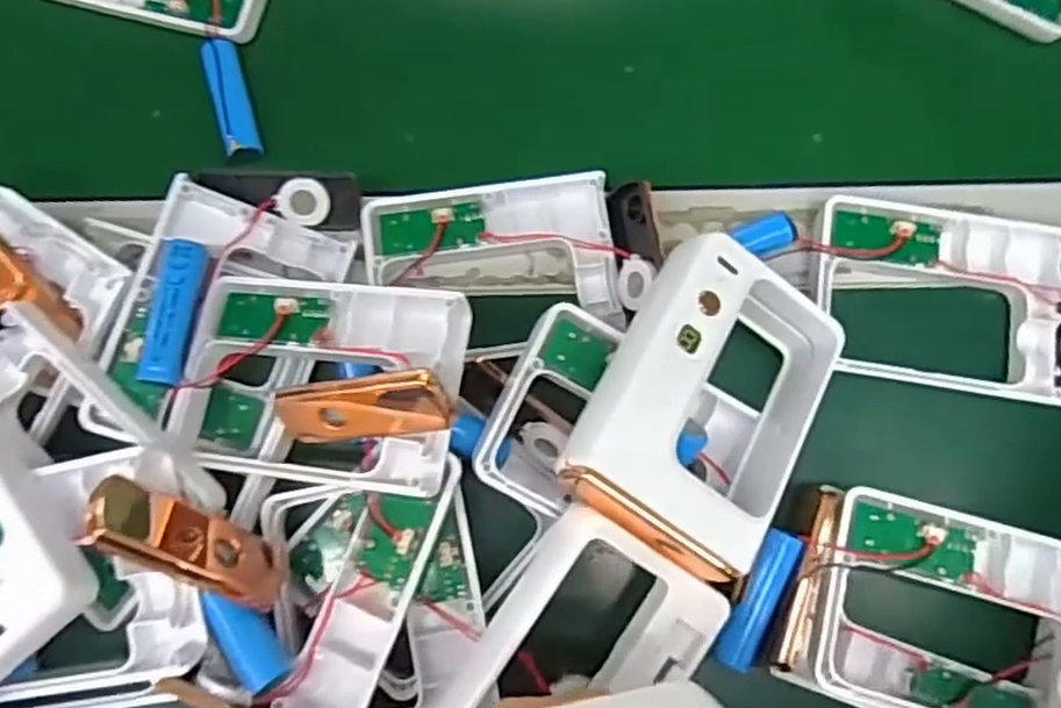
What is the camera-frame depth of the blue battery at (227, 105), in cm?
32.8
